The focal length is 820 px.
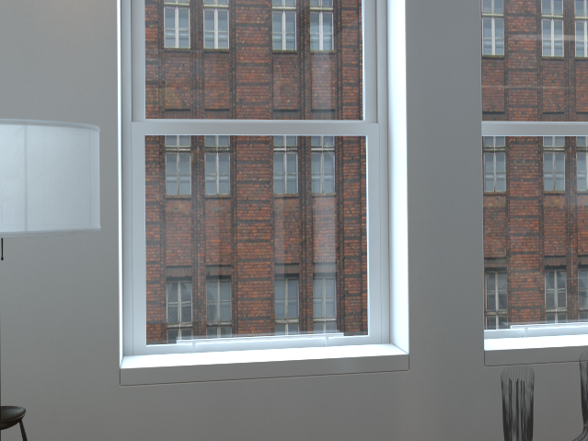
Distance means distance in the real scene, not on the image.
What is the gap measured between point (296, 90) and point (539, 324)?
6.05 ft

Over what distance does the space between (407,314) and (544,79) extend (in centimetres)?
158

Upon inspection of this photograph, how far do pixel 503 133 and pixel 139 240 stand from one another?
2.04 meters

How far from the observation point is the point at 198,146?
419cm

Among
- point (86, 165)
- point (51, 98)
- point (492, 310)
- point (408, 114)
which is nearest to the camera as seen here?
point (86, 165)

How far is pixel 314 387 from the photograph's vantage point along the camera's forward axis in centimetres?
399

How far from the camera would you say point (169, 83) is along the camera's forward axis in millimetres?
4190

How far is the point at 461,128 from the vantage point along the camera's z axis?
13.3ft

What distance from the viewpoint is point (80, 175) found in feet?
8.97

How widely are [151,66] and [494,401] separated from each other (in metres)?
2.44

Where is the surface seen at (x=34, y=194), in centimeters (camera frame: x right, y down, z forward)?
(-82, -8, 259)

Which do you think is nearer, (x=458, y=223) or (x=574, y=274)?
(x=458, y=223)

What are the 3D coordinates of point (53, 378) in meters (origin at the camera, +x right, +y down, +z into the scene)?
(-1.09, 0.72, 3.79)

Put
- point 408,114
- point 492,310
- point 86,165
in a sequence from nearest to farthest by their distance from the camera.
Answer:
1. point 86,165
2. point 408,114
3. point 492,310

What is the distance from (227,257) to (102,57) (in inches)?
46.7

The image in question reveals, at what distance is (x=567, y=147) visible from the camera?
4523mm

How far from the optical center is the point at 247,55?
4.25 metres

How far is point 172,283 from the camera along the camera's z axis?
165 inches

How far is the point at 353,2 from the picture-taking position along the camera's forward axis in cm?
433

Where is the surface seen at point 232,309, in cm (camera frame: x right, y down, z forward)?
(-32, 46, 425)

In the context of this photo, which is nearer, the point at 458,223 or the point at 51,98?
the point at 51,98

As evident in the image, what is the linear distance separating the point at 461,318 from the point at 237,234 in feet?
3.98

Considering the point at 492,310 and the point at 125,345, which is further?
the point at 492,310
